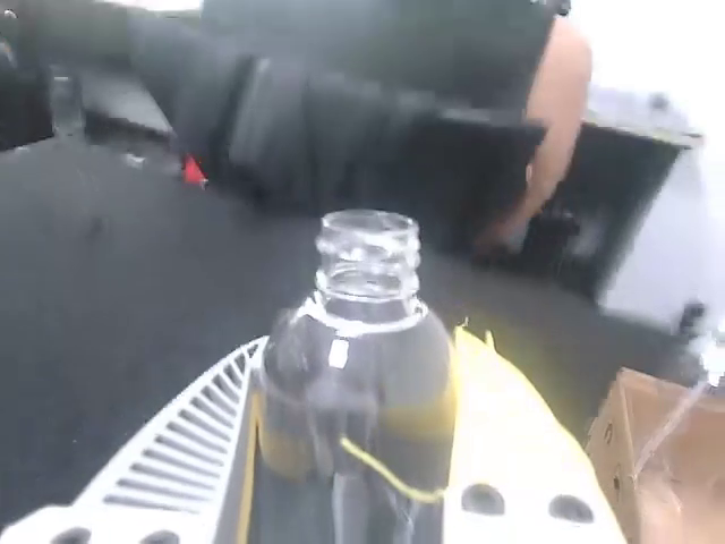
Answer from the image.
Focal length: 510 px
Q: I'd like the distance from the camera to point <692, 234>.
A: Somewhere near 159.1 centimeters.
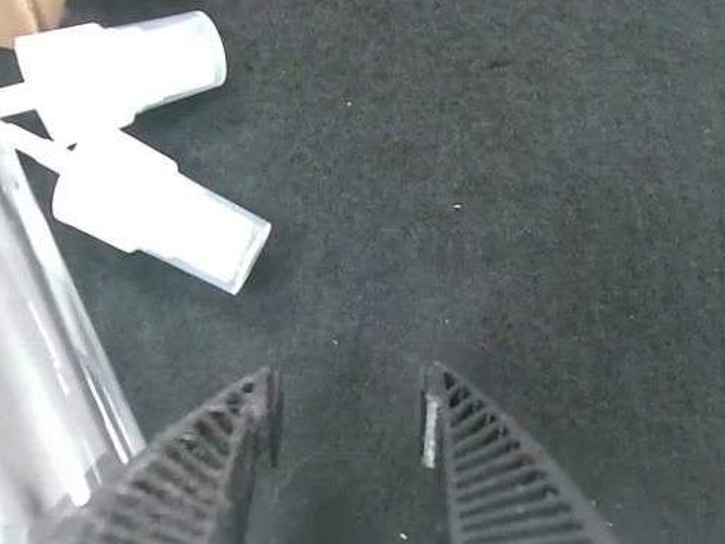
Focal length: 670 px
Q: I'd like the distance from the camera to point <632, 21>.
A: Somewhere near 20.9 centimeters.
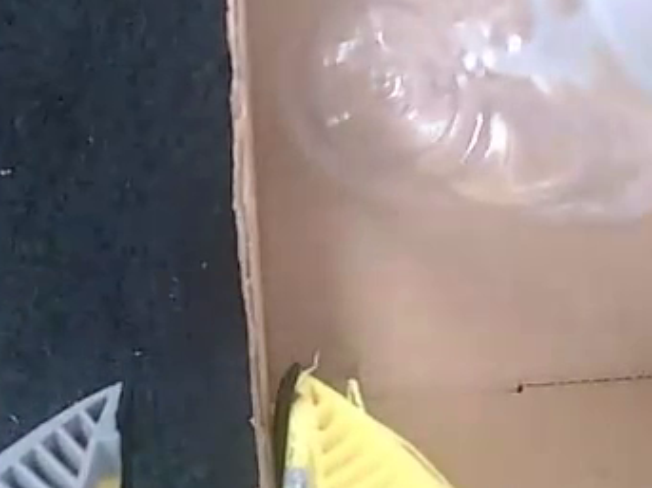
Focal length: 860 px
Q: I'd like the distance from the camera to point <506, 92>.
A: Somewhere near 15.6 centimeters.
